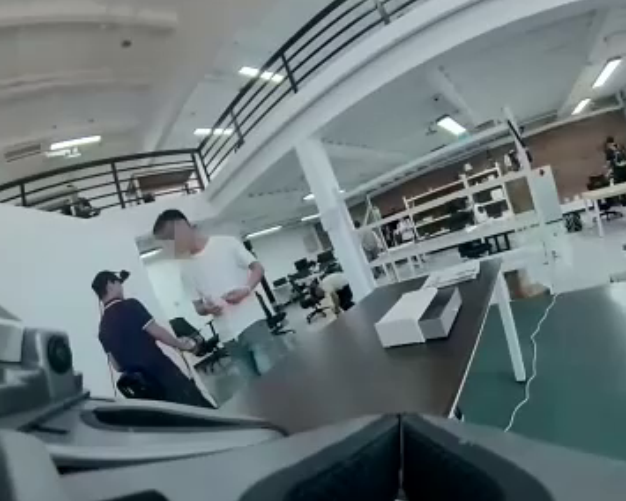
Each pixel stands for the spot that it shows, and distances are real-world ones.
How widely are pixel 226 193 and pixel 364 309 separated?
151.20 inches

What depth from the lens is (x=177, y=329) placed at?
442.7 cm

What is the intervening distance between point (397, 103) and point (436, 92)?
0.581 metres

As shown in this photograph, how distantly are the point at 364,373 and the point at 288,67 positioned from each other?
11.988 ft

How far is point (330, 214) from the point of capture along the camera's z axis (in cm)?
317.5

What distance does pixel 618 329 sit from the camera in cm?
92.8

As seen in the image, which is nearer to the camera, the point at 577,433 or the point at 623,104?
the point at 577,433

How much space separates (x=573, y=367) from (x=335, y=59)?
143.72 inches

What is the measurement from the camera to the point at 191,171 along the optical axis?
15.921 feet

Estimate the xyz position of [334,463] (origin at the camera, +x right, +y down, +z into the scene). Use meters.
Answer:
(0.002, 0.060, 0.062)

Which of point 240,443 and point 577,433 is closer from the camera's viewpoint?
point 240,443

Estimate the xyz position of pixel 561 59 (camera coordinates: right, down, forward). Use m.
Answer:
(3.069, -2.854, 2.205)

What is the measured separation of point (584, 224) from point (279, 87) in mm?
5930

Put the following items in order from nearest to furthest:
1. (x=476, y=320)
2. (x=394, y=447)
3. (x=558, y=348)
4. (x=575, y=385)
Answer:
(x=394, y=447) → (x=476, y=320) → (x=575, y=385) → (x=558, y=348)

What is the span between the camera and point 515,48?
2.157 m

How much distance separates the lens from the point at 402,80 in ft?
7.681

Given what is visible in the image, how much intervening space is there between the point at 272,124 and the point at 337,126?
0.821 meters

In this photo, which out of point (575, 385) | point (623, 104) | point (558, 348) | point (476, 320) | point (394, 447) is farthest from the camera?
point (623, 104)

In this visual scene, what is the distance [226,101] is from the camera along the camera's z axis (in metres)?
3.886

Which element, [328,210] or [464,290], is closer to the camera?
[464,290]

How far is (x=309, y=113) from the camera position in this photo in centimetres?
303.3

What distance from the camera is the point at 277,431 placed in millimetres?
104

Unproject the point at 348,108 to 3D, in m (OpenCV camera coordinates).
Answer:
(0.304, -1.519, 2.717)
